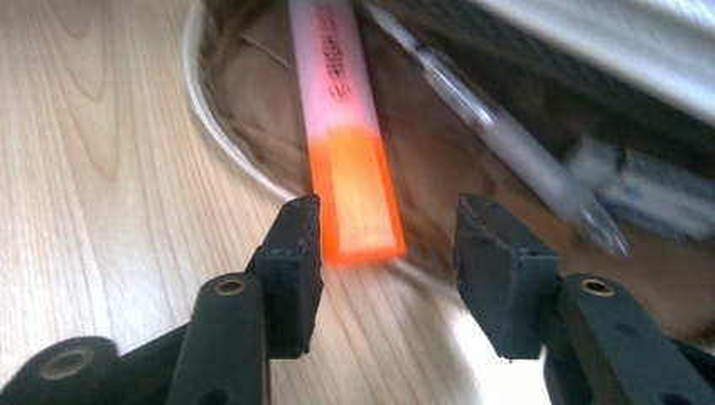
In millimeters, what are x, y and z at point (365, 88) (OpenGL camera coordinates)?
(3, 41, -129)

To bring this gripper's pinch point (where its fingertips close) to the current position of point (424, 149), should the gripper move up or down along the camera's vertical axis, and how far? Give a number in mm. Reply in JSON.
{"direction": "up", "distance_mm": 28}

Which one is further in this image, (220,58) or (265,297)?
(220,58)

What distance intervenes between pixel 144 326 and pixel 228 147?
0.217 feet

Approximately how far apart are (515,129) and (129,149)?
5.64 inches

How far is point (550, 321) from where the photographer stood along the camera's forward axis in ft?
0.231

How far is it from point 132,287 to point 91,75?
0.099m

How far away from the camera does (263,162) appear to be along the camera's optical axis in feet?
0.419

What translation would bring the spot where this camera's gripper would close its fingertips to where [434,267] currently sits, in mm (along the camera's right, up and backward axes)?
(17, -13, -12)

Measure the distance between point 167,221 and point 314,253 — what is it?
77mm

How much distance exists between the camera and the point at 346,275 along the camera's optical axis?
124 millimetres

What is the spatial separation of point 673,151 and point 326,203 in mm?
116

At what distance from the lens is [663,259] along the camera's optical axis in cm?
11.3

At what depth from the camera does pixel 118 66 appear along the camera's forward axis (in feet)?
0.520

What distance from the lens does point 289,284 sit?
0.070 m

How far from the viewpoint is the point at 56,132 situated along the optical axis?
0.477 ft

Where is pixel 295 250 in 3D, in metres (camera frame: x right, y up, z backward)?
(-0.012, -0.009, -0.071)

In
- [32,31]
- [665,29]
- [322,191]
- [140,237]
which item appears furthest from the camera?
[32,31]

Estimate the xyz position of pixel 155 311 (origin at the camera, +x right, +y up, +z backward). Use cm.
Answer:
(-6.5, -3.5, -11.9)

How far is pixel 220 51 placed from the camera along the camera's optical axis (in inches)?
5.61

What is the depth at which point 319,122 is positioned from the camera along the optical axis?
0.401ft

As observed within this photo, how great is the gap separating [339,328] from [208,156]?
82 mm

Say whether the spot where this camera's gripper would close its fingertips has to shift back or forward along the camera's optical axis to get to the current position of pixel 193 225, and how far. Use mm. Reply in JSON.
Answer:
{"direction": "forward", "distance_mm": 18}

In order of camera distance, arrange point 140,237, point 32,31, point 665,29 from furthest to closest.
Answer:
point 32,31 → point 140,237 → point 665,29

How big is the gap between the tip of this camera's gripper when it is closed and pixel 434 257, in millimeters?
23

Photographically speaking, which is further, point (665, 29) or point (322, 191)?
point (322, 191)
